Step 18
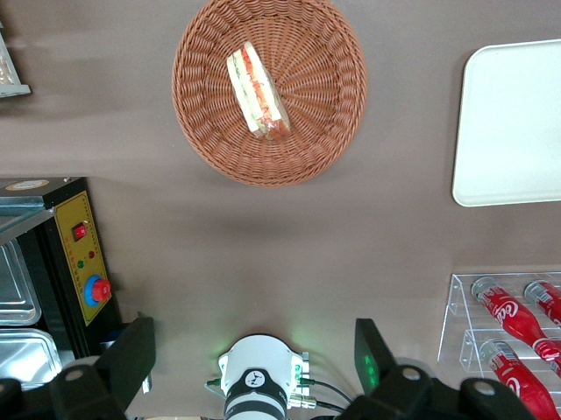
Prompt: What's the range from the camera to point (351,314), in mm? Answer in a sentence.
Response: Looking through the camera, point (351,314) is about 718mm away.

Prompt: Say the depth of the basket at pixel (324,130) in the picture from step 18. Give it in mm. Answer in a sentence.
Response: The distance between the camera and the basket at pixel (324,130) in the picture from step 18 comes out to 565mm.

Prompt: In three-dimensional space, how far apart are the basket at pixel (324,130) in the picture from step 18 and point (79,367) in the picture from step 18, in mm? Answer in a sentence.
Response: The estimated distance from point (79,367) in the picture from step 18 to the basket at pixel (324,130) in the picture from step 18 is 512mm.

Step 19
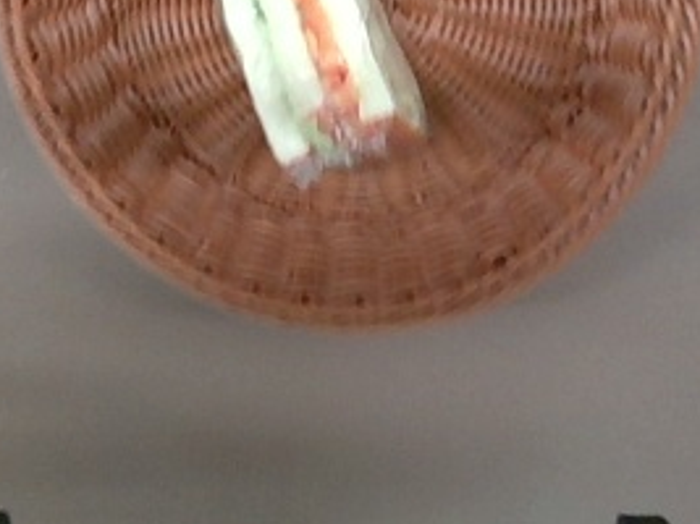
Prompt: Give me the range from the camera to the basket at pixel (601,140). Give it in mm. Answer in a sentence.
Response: The camera is separated from the basket at pixel (601,140) by 442mm.

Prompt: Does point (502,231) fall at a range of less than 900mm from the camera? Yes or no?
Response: Yes

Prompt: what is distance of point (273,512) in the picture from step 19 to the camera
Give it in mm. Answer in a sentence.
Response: The camera is separated from point (273,512) in the picture from step 19 by 566mm.

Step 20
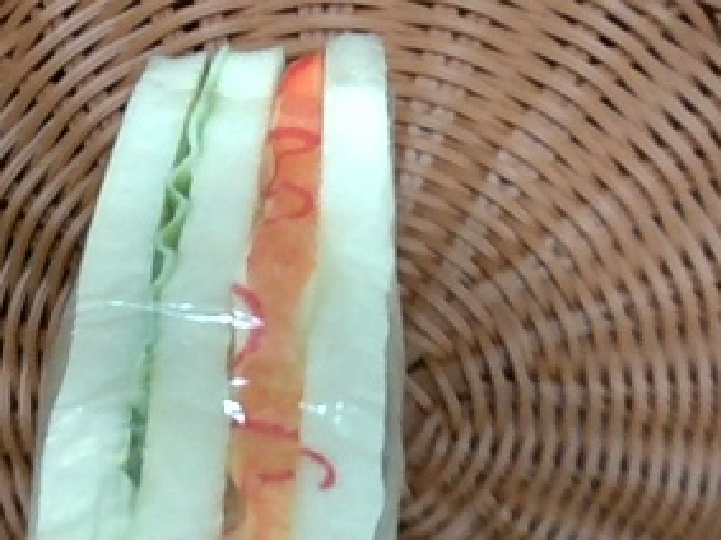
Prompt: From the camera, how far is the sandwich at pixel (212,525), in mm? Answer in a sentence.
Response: Along the camera's viewing axis, the sandwich at pixel (212,525) is 135mm out.

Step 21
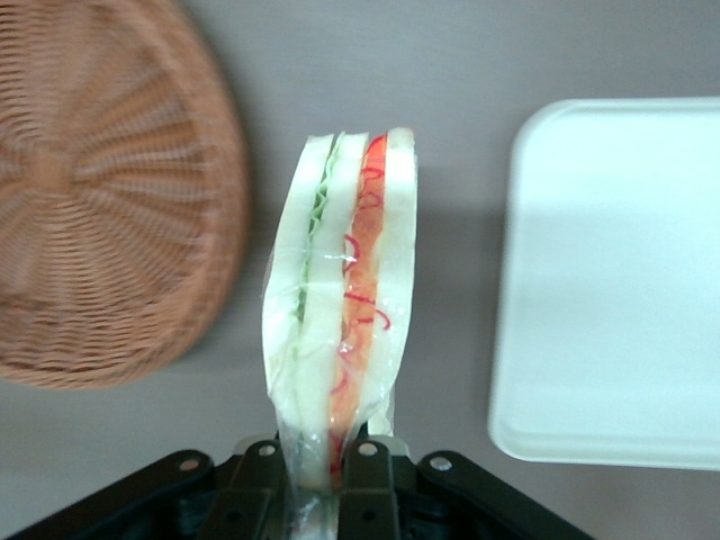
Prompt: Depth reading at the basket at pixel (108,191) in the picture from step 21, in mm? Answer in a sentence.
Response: The depth of the basket at pixel (108,191) in the picture from step 21 is 299mm.

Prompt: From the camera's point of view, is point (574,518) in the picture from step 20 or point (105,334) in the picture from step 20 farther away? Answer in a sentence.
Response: Of point (105,334) in the picture from step 20 and point (574,518) in the picture from step 20, the camera is farther from point (574,518) in the picture from step 20.

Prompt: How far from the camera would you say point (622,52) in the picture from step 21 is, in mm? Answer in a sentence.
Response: The depth at point (622,52) in the picture from step 21 is 259mm.

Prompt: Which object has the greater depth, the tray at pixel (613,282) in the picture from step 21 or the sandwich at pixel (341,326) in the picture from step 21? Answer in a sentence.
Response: Of the tray at pixel (613,282) in the picture from step 21 and the sandwich at pixel (341,326) in the picture from step 21, the one sitting further away is the tray.

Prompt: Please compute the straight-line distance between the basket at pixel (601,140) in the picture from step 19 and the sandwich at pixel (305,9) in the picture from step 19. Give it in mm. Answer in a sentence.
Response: The actual distance between the basket at pixel (601,140) in the picture from step 19 and the sandwich at pixel (305,9) in the picture from step 19 is close to 151mm.

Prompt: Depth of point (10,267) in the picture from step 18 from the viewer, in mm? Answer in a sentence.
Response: Measured from the camera, point (10,267) in the picture from step 18 is 524mm away.

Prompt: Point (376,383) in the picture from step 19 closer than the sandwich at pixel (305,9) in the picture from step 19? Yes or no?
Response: No

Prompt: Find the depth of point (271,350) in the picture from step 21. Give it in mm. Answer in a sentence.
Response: The z-distance from the camera to point (271,350) in the picture from step 21 is 124mm.

